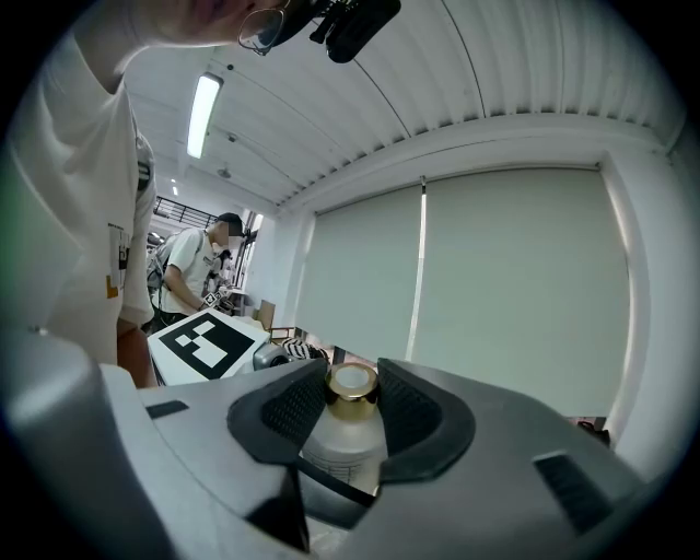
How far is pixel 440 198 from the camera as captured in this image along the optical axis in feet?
4.58

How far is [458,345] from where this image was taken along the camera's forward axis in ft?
3.60

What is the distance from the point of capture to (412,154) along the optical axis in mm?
1342

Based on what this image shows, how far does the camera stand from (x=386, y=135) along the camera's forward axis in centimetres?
137.1

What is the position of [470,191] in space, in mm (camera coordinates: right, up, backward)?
(1073, 786, -1209)

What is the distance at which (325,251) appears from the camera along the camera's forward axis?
7.454 feet

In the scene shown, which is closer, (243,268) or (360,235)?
(360,235)

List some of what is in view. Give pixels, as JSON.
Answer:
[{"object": "person", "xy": [203, 275]}, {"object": "gold cap", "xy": [353, 380]}]

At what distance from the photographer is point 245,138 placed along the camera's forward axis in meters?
1.42

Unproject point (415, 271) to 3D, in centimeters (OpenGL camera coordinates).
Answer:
(56.6, 6.0, -143.7)

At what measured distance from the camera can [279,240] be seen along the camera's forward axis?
285.7 cm

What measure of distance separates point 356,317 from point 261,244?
296.6cm

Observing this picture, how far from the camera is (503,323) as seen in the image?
92.3 cm

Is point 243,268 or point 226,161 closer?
point 226,161

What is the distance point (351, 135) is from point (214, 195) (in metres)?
2.65

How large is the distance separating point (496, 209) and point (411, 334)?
1.29 metres

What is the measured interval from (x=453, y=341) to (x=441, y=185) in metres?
1.45

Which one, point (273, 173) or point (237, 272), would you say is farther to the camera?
point (237, 272)
